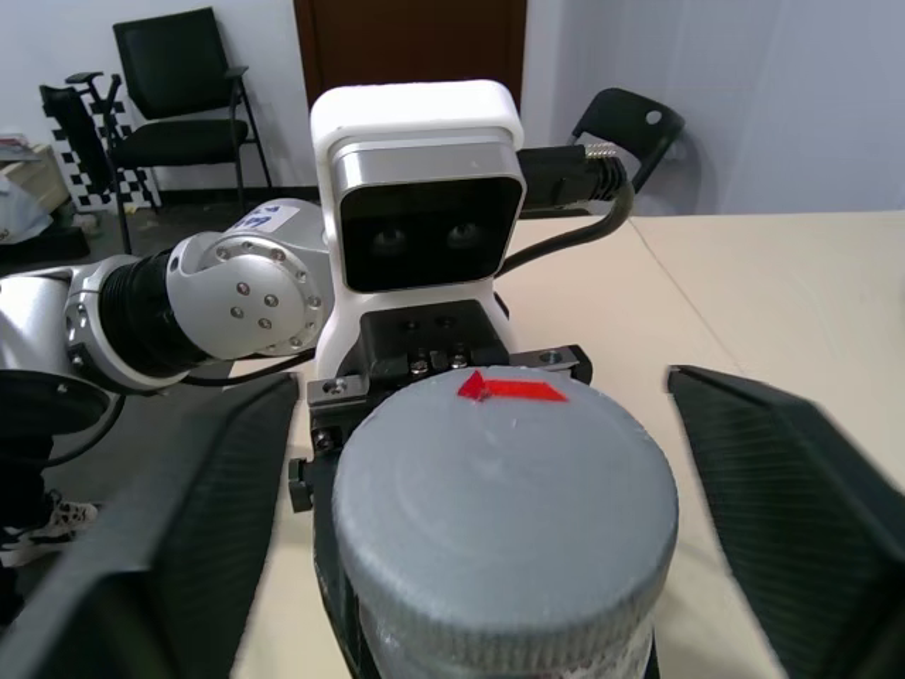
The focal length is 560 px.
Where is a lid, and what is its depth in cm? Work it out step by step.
Location: (502, 501)
Opposite edges: (334, 523), (678, 523)
Size in pixels = 678 − 334 = 344 px
Real size ≈ 4.3 cm
Distance = focal length × real size / size in pixels = 560 × 4.3 / 344 = 7.0 cm
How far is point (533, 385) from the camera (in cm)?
8.6
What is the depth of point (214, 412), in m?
0.076
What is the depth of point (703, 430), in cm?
9.0
